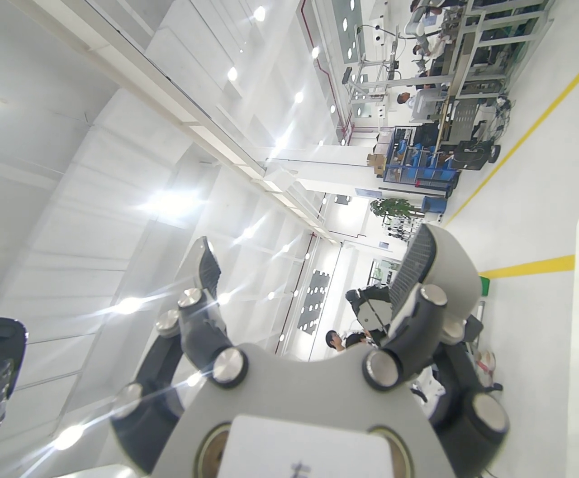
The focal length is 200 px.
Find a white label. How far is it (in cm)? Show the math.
Position in the image: (262, 447)
Edges: (226, 446), (389, 446)
Size in the image = 389 - 226 = 163 px
Real size ~ 3.6 cm
Depth = focal length * real size / size in the image = 200 * 3.6 / 163 = 4.4 cm
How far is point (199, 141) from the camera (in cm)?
448.9
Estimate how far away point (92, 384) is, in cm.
382.0
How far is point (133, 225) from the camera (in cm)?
400.5
